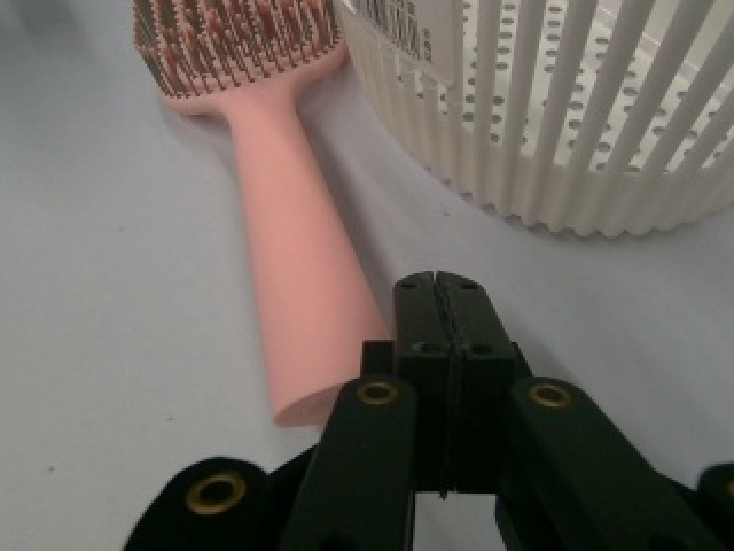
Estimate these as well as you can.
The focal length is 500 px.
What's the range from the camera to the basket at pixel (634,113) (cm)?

9.6 cm

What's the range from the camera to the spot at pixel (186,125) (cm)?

18.5 cm

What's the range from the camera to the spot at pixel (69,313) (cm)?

15.3 cm

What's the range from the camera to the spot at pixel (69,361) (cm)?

14.5 cm

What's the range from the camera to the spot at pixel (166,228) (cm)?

16.3 cm

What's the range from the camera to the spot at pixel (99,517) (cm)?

12.3 cm

